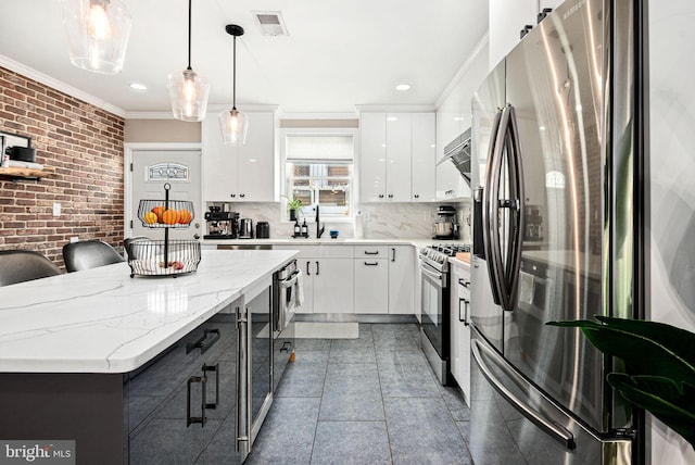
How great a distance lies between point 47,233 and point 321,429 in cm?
341

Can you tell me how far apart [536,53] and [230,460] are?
176 cm

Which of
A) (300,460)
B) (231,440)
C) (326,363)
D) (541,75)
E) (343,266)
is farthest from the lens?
(343,266)

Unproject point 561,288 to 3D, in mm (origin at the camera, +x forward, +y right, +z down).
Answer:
(1000, 582, 152)

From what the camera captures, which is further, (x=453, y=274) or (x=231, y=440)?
(x=453, y=274)

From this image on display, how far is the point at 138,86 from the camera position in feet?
12.5

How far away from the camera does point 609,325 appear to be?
549 mm

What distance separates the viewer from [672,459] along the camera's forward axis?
0.77m

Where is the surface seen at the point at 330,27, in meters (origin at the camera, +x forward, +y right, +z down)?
(2.66, -0.12, -1.48)

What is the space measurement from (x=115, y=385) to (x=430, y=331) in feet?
8.19

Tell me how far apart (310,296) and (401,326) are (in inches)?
41.5

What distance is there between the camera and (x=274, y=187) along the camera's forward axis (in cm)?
442

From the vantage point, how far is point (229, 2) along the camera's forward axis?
2387mm

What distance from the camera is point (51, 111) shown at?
12.0 ft

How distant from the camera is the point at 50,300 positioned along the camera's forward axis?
117 cm

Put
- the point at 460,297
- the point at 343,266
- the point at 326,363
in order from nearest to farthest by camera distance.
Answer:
1. the point at 460,297
2. the point at 326,363
3. the point at 343,266

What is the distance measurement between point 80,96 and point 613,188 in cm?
488

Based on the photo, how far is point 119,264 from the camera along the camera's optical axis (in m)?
2.06

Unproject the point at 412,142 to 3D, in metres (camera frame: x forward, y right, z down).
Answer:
(4.37, 0.77, -1.06)

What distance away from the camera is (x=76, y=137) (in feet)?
13.0

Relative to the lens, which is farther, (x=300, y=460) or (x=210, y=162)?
(x=210, y=162)

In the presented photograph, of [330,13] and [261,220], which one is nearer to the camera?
[330,13]

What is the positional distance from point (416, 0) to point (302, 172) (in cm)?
277
